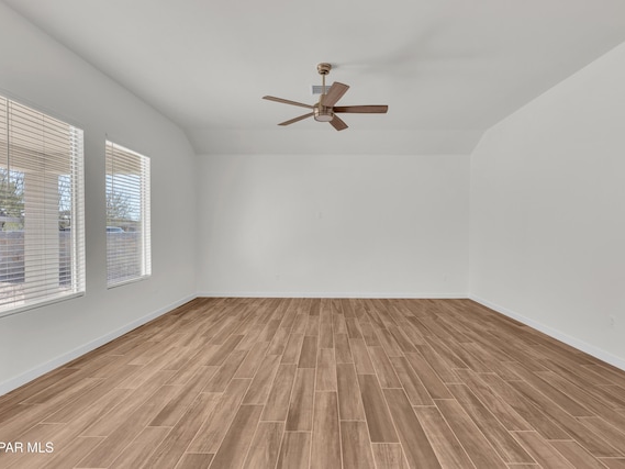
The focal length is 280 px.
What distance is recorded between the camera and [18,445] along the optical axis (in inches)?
65.5

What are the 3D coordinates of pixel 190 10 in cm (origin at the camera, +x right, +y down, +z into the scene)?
(-92, -172, 217)

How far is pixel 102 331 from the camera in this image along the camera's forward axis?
311 cm

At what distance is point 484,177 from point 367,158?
6.81 feet

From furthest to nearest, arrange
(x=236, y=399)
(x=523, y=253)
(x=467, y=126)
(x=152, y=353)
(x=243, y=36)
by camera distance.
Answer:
(x=467, y=126)
(x=523, y=253)
(x=152, y=353)
(x=243, y=36)
(x=236, y=399)

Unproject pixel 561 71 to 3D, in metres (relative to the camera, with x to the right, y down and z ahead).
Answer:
(2.67, -1.74, 2.78)

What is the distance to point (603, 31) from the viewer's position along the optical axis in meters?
2.19

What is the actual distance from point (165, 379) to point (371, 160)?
453 cm

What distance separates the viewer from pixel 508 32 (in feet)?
7.30

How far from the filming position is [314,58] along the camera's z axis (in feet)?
8.79

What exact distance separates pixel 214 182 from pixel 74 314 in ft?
10.4

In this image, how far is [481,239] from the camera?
4677 millimetres

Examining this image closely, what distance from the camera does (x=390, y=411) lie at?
1835mm

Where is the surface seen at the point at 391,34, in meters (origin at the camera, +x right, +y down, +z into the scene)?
(0.68, -1.70, 2.30)

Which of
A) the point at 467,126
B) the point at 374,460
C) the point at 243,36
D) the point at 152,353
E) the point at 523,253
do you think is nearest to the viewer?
the point at 374,460

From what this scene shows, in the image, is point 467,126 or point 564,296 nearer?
point 564,296

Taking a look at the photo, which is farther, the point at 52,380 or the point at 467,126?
the point at 467,126

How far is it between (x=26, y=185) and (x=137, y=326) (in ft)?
6.68

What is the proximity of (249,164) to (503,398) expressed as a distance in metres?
4.97

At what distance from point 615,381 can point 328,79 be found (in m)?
3.84

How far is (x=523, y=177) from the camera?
11.9 feet

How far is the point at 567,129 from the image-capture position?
2.92 metres

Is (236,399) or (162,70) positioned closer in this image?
(236,399)
